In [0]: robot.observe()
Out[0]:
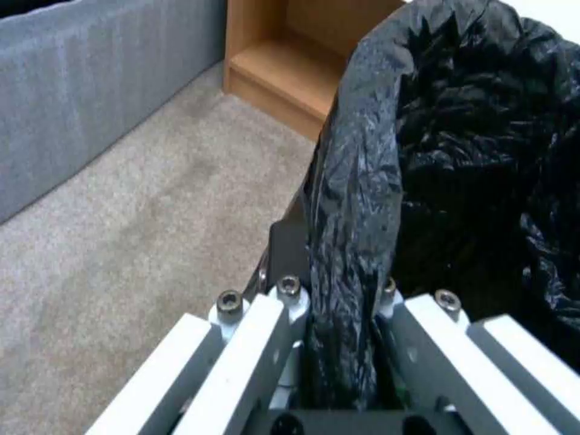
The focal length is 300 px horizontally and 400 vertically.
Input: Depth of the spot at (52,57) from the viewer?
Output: 40.3 cm.
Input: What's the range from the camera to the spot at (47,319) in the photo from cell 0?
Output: I'd estimate 36.8 cm.
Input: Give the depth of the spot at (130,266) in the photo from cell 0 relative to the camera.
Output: Maybe 43.1 cm.
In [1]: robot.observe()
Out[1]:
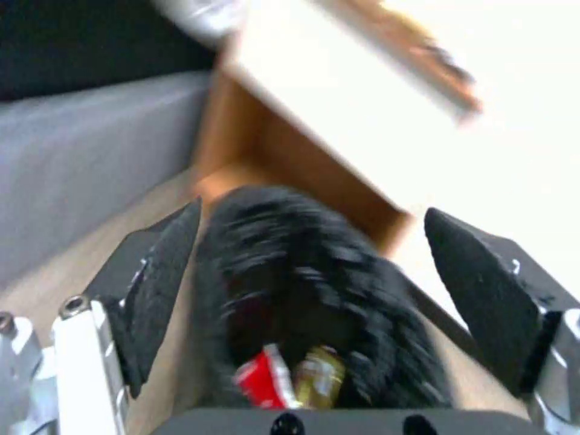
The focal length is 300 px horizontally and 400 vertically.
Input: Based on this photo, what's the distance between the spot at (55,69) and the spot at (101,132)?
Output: Roughly 9.2 cm.
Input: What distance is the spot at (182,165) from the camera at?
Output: Its depth is about 75.7 cm.
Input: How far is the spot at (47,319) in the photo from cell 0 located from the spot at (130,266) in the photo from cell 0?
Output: 10.4 cm
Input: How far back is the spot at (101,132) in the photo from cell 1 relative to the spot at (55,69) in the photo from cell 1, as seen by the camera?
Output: Looks like 8.0 cm.
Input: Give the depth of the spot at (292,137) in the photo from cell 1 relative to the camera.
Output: Maybe 83.2 cm.
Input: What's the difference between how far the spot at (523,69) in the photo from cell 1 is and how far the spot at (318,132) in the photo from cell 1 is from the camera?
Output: The spot at (523,69) in the photo from cell 1 is farther by 17.0 cm.
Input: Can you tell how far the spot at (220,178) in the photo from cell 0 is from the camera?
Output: That's 57.2 cm.
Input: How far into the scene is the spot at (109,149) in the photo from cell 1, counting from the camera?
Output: Depth: 49.3 cm.
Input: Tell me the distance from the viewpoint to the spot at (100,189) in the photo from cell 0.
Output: The spot at (100,189) in the photo from cell 0 sits about 49.4 cm away.
